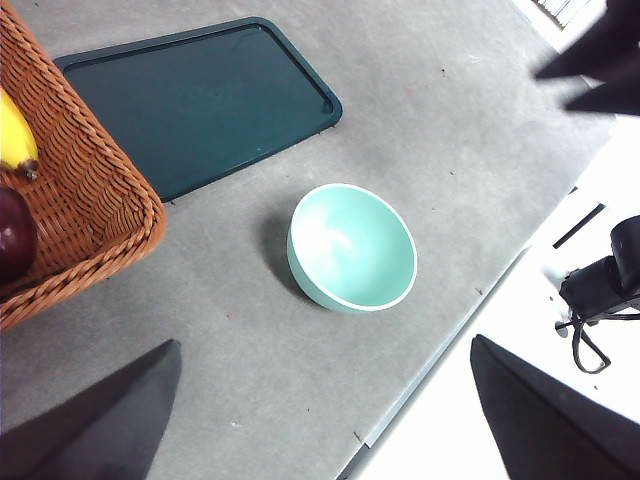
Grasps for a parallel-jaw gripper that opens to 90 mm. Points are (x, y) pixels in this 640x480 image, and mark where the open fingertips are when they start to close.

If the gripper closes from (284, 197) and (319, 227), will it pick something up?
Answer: Yes

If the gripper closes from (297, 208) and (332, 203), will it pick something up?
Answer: No

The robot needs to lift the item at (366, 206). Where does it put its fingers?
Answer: [[308, 188], [322, 224]]

